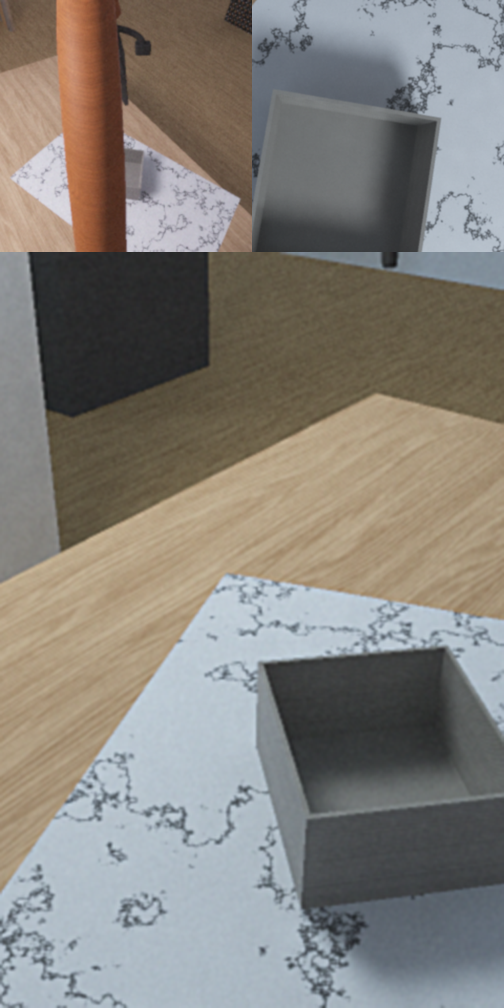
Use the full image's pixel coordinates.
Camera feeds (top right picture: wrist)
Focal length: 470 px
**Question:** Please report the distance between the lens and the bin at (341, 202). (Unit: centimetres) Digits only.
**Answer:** 46.0

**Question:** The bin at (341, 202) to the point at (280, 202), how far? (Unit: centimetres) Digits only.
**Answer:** 5.9

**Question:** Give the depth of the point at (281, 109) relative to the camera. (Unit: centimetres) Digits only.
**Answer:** 45.7

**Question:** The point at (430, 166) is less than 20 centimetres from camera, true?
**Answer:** No

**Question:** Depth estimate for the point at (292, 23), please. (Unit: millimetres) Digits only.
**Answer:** 466

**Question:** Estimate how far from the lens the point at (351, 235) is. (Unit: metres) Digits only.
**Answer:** 0.460

